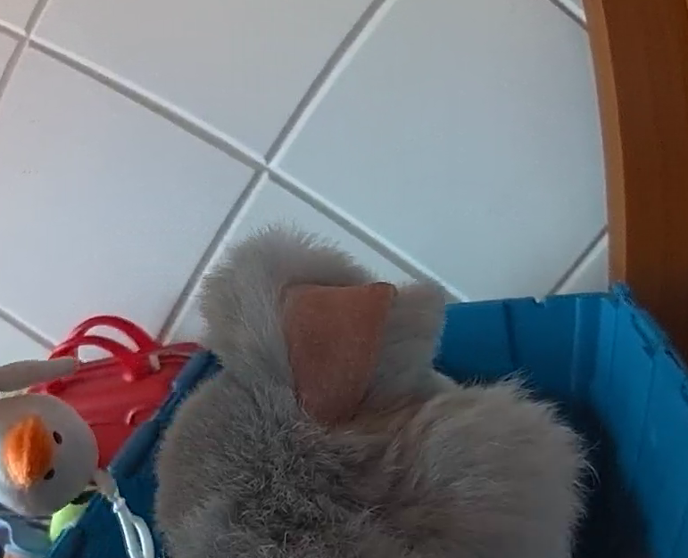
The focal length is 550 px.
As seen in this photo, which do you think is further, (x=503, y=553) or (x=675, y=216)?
(x=675, y=216)

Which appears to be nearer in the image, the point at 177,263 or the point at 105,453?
the point at 105,453

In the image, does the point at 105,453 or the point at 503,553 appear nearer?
the point at 503,553

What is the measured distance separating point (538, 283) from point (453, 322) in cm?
28.3

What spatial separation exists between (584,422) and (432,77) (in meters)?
0.451

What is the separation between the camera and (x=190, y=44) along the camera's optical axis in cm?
66.2

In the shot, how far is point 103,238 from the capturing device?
74.5cm

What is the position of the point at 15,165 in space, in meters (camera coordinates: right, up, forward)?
(-0.475, 0.194, 0.708)

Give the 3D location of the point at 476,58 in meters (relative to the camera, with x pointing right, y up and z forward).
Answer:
(0.167, 0.291, 0.662)

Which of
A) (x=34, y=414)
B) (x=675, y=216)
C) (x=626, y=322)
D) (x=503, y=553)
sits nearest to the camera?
(x=503, y=553)

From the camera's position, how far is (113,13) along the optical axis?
25.36 inches

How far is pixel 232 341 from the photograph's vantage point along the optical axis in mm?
111

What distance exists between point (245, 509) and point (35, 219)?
79.3 centimetres

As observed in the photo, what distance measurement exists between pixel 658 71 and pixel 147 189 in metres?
0.667

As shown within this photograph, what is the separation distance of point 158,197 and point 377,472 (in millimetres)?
701

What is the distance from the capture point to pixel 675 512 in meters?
0.285

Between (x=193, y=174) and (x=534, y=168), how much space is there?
451mm

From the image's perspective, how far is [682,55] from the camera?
1.761 ft

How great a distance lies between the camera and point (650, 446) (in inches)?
13.54

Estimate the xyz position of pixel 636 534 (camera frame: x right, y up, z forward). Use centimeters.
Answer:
(22.6, -18.0, 34.3)

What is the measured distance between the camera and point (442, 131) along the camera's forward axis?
2.282ft

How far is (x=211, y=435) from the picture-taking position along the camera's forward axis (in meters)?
0.099

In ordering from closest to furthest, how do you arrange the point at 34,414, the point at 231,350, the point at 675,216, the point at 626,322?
the point at 231,350, the point at 34,414, the point at 626,322, the point at 675,216
